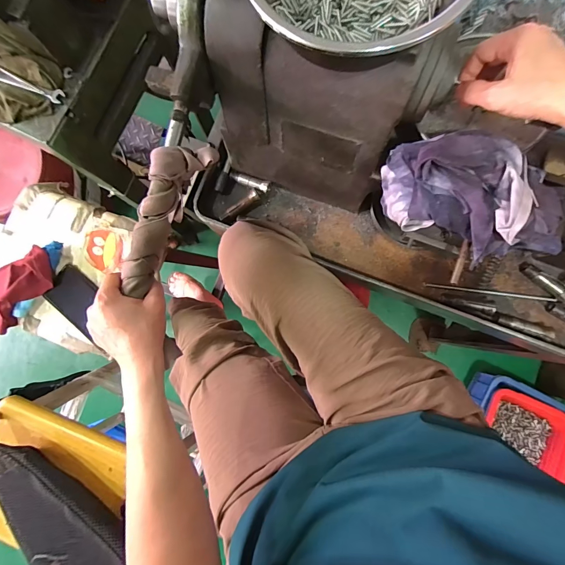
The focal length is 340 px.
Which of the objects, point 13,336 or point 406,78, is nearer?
point 406,78

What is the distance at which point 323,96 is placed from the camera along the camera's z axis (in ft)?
1.169

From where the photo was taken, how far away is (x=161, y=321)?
1.173 feet

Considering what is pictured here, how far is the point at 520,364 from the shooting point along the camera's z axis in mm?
1138

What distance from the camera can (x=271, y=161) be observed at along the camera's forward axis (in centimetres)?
51.8

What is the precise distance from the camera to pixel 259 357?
55.2 cm

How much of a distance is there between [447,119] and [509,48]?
0.099 metres

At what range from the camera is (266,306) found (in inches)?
16.78

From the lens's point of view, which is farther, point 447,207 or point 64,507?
point 64,507

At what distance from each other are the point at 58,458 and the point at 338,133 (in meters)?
0.641

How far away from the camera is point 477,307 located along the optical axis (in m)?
0.521

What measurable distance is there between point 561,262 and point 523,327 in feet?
0.400

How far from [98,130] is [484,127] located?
0.685 meters

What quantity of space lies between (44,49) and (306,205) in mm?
526

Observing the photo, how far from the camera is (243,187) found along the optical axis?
60.4 centimetres

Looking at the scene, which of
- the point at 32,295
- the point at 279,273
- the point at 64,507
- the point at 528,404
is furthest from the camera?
the point at 528,404

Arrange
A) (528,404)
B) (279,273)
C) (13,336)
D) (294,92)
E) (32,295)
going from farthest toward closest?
(13,336) → (528,404) → (32,295) → (279,273) → (294,92)

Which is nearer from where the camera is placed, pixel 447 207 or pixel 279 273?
pixel 447 207

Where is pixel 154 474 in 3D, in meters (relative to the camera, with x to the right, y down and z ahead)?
(-0.112, 0.168, 0.288)

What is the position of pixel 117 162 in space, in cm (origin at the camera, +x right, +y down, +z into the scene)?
(-37.6, -27.3, 77.0)

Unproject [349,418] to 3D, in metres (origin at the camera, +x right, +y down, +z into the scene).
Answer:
(0.078, 0.161, 0.395)

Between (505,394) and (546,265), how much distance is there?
645 mm

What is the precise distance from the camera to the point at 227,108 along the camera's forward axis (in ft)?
1.361
